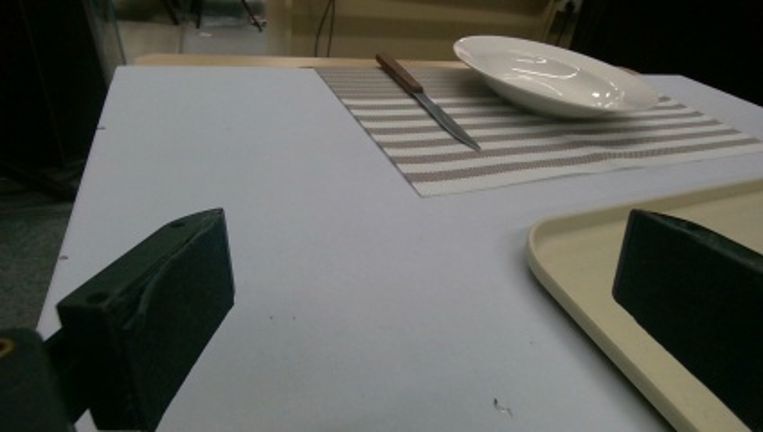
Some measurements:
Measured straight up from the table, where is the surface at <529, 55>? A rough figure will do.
0.03 meters.

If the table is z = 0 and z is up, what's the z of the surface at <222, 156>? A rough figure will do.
0.00 meters.

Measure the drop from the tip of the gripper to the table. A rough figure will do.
0.07 meters.

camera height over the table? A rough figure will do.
0.14 meters.

